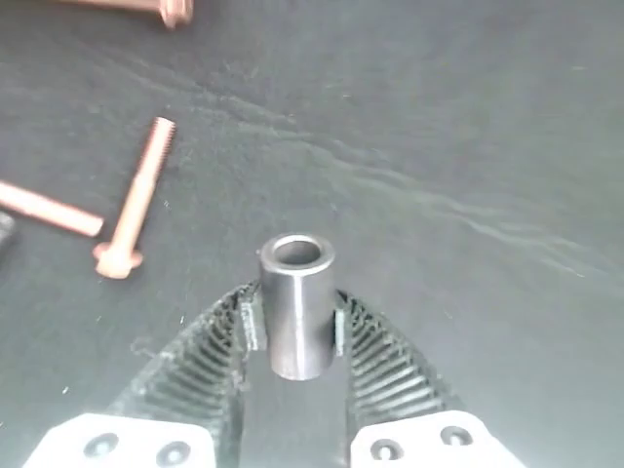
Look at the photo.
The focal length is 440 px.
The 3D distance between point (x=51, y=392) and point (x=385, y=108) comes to 22.5cm.
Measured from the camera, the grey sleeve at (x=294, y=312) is 11.3cm away.
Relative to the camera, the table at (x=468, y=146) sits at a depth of 22.1cm.
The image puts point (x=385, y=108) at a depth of 21.2cm.
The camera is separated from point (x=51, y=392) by 23.4cm.
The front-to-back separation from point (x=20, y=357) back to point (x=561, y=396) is 3.4cm.
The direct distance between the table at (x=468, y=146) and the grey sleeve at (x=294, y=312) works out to 15.0cm.
